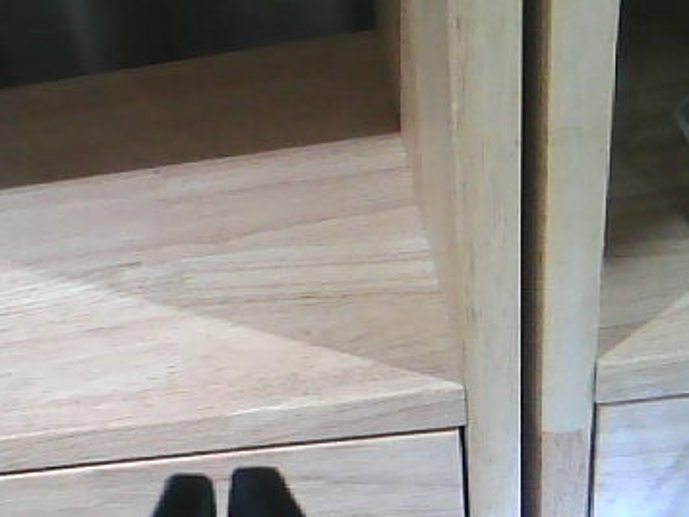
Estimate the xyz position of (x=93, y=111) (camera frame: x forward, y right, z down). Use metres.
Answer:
(0.548, -0.146, -0.086)

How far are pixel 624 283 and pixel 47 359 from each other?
0.213 metres

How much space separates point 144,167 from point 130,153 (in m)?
0.020

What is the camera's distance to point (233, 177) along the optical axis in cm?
45.6

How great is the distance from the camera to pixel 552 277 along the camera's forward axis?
0.293 meters

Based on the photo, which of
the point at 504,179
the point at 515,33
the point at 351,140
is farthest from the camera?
the point at 351,140

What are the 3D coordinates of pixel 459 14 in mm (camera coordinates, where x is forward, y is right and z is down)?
(242, 27, -59)

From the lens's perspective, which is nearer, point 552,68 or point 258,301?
point 552,68

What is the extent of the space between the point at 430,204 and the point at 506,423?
0.084 meters

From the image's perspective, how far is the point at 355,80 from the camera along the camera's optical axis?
53.5 centimetres

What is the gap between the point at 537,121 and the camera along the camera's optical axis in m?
0.265

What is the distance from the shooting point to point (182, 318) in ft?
1.193

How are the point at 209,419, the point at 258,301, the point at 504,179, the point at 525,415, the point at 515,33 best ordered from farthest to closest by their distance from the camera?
the point at 258,301 > the point at 525,415 > the point at 209,419 > the point at 504,179 > the point at 515,33

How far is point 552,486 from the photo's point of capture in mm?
353

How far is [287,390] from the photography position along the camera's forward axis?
0.325 meters

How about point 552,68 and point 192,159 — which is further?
point 192,159

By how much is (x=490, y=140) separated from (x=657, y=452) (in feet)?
0.490

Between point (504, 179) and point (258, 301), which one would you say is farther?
point (258, 301)

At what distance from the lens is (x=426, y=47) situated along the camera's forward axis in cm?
30.5

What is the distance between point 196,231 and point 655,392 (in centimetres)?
19.6

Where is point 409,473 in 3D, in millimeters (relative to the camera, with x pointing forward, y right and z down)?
(338, 23, 76)

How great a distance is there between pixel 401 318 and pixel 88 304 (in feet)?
0.417

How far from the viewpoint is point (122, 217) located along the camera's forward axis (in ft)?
1.428
